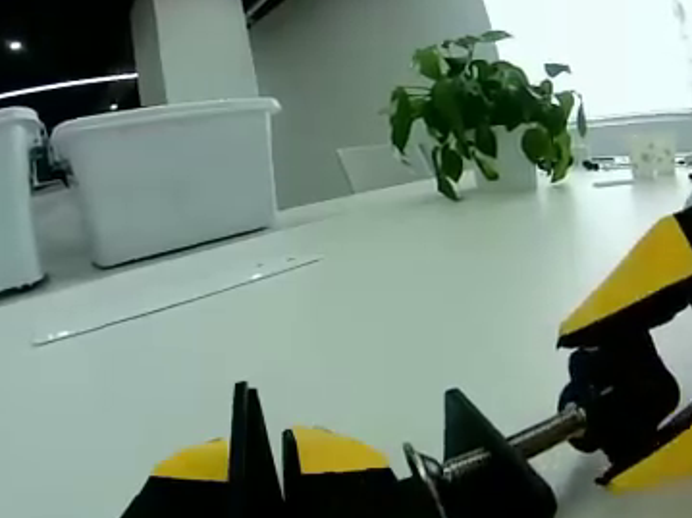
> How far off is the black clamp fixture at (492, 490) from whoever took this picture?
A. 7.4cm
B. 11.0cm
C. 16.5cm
A. 7.4cm
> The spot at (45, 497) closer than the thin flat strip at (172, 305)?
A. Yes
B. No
A. Yes
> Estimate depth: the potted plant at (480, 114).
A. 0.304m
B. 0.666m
B. 0.666m
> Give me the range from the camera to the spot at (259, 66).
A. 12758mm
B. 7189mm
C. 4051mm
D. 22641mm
C. 4051mm
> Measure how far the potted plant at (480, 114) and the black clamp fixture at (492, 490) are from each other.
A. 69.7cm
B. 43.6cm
A. 69.7cm
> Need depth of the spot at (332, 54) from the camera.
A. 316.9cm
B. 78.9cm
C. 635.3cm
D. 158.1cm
A. 316.9cm
